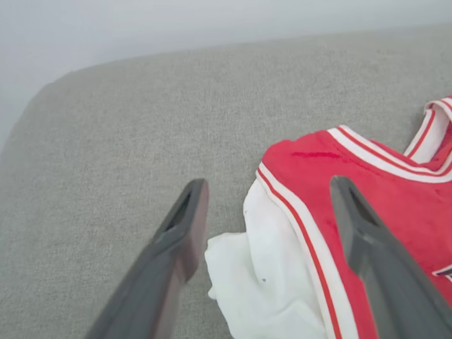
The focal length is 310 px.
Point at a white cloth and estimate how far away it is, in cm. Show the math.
Location: (263, 293)
Endpoints: (210, 296), (305, 262)
Size in pixels = sqrt((305 - 210)**2 + (296 - 262)**2) = 101 px
Actual size ~ 6.7 cm
Distance from the camera = focal length * actual size / size in pixels = 310 * 6.7 / 101 = 20.6 cm
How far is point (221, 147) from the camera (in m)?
0.301
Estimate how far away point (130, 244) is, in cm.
25.1
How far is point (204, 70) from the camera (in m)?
0.384
